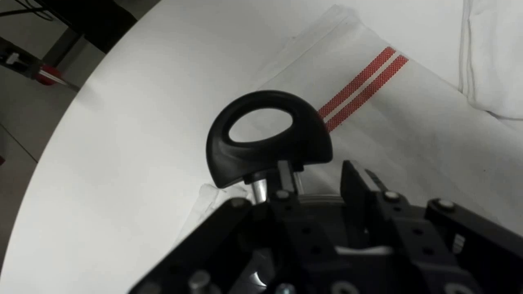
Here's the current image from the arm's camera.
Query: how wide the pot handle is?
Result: 51 millimetres.
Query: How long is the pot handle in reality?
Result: 79 millimetres.
